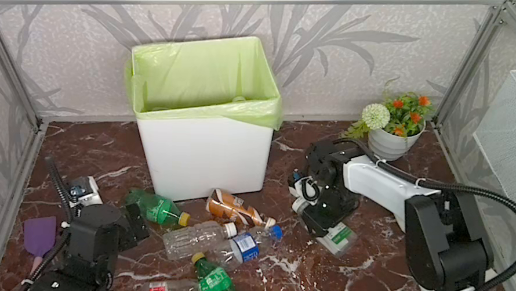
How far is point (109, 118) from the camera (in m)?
1.274
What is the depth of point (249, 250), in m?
0.924
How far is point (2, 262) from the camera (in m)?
0.960
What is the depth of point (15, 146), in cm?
120.1
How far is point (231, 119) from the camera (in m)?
0.845
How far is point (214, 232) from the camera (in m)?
0.942
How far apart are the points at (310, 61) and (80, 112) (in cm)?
68.2
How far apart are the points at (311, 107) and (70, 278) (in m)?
0.892
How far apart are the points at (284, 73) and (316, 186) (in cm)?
38.6
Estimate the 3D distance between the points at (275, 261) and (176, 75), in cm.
48.6
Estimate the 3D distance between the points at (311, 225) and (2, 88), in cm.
85.6
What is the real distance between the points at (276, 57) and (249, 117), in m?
0.361
